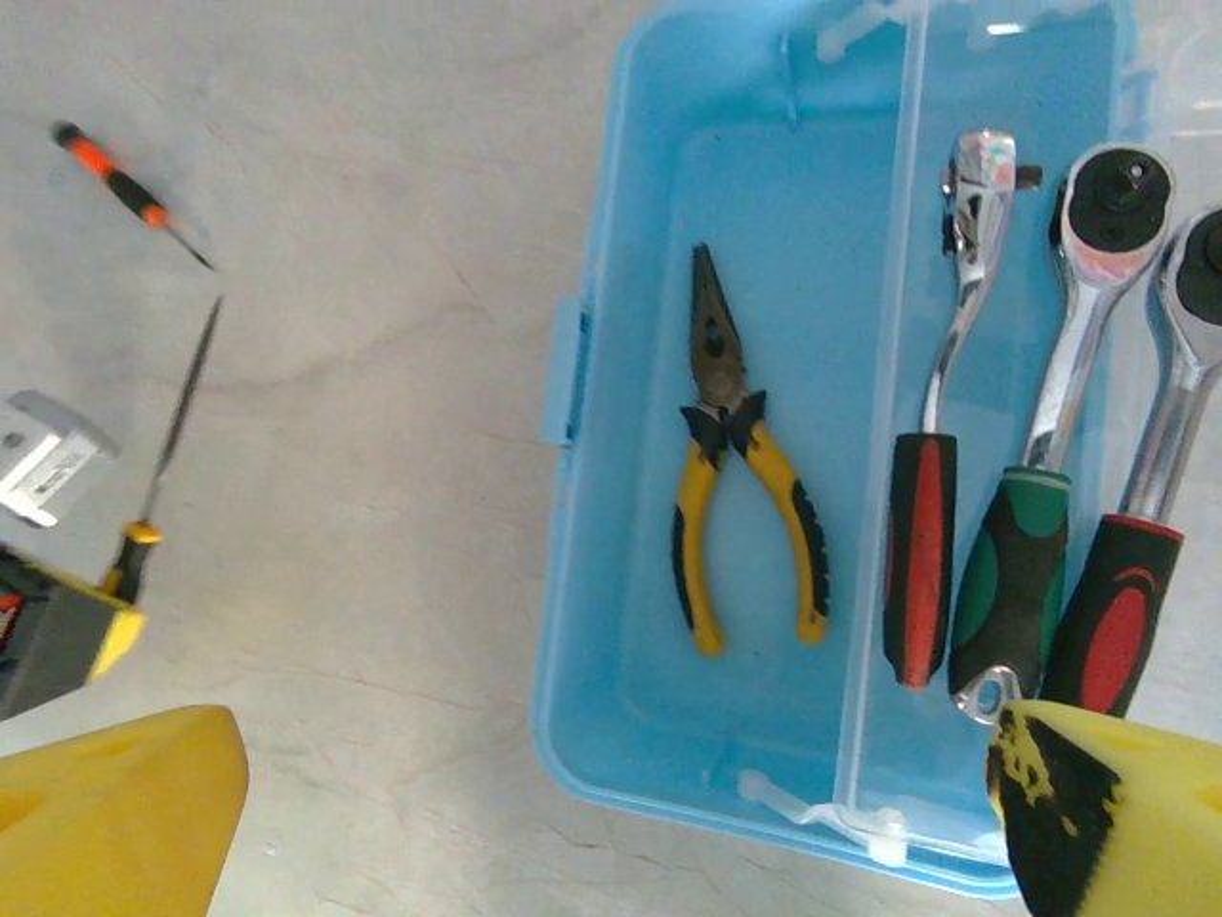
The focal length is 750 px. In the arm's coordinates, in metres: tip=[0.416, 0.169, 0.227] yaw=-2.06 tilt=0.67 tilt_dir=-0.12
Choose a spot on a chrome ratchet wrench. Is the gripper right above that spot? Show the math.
Chrome ratchet wrench: pixel (1114, 201)
Where the gripper would land: (757, 631)
Error right in the image ≈ 0.102 m
Error up in the image ≈ 0.114 m
Image right, in the arm's axes = (cos(yaw), sin(yaw)) = (cos(-2.06), sin(-2.06)) = (-0.470, -0.883)
Image up, in the arm's axes = (-sin(yaw), cos(yaw)) = (0.883, -0.470)
Move = error right × image right + error up × image up = 0.102 × (-0.470, -0.883) + 0.114 × (0.883, -0.470) = (0.053, -0.144) m
Goal = tip + move = (0.416, 0.169) + (0.053, -0.144) = (0.469, 0.025) m
Distance to move = √(0.053² + (-0.144)²) = 0.153 m
Lined up (within 0.02 m)? 0.153 ≥ 0.02, so no
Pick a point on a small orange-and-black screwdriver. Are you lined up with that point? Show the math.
Small orange-and-black screwdriver: pixel (134, 195)
Where the gripper would land: (757, 631)
Error right in the image ≈ -0.329 m
Error up in the image ≈ 0.230 m
Image right, in the arm's axes = (cos(yaw), sin(yaw)) = (cos(-2.06), sin(-2.06)) = (-0.470, -0.883)
Image up, in the arm's axes = (-sin(yaw), cos(yaw)) = (0.883, -0.470)
Move = error right × image right + error up × image up = -0.329 × (-0.470, -0.883) + 0.230 × (0.883, -0.470) = (0.358, 0.182) m
Goal = tip + move = (0.416, 0.169) + (0.358, 0.182) = (0.774, 0.351) m
Distance to move = √(0.358² + 0.182²) = 0.402 m
Lined up (within 0.02 m)? 0.402 ≥ 0.02, so no
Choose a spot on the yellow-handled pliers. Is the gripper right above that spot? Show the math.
Yellow-handled pliers: pixel (728, 415)
Where the gripper would land: (757, 631)
Error right in the image ≈ -0.008 m
Error up in the image ≈ 0.083 m
Image right, in the arm's axes = (cos(yaw), sin(yaw)) = (cos(-2.06), sin(-2.06)) = (-0.470, -0.883)
Image up, in the arm's axes = (-sin(yaw), cos(yaw)) = (0.883, -0.470)
Move = error right × image right + error up × image up = -0.008 × (-0.470, -0.883) + 0.083 × (0.883, -0.470) = (0.077, -0.032) m
Goal = tip + move = (0.416, 0.169) + (0.077, -0.032) = (0.493, 0.137) m
Distance to move = √(0.077² + (-0.032)²) = 0.083 m
Lined up (within 0.02 m)? 0.083 ≥ 0.02, so no
